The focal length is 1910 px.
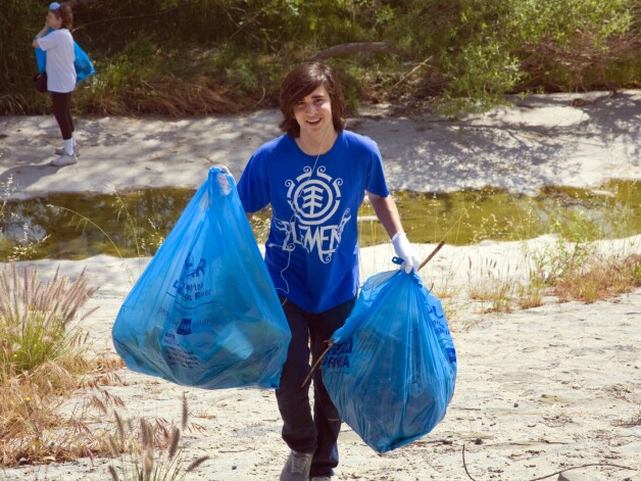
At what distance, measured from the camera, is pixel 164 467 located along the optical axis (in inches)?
256

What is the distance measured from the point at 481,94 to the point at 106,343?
10552 millimetres

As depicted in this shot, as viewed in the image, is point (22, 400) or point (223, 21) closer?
point (22, 400)

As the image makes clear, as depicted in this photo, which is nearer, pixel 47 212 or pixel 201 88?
pixel 47 212

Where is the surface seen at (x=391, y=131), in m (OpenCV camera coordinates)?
(0.77, -1.19, 20.84)

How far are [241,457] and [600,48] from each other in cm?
1493

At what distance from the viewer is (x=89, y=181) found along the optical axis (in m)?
17.8

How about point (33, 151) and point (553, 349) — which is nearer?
point (553, 349)

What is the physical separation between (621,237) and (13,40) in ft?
27.3

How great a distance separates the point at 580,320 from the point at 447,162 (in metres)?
8.91

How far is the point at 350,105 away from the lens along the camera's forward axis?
2155 centimetres

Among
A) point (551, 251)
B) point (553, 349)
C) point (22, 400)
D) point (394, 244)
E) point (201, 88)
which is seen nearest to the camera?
point (394, 244)

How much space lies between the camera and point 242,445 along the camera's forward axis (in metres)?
7.08

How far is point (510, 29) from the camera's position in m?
19.8

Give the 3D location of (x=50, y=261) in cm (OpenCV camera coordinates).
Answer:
(-194, 15, 1373)

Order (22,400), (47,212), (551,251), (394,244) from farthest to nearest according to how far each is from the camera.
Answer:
(47,212)
(551,251)
(22,400)
(394,244)

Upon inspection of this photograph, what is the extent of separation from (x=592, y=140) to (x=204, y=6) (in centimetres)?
580

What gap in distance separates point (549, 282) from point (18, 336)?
5300mm

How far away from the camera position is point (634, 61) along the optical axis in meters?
23.1

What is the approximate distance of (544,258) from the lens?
44.3 feet

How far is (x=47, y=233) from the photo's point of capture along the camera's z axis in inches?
613

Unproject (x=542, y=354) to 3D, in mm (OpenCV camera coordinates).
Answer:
(1086, 559, 9352)

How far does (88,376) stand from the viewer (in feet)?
28.1
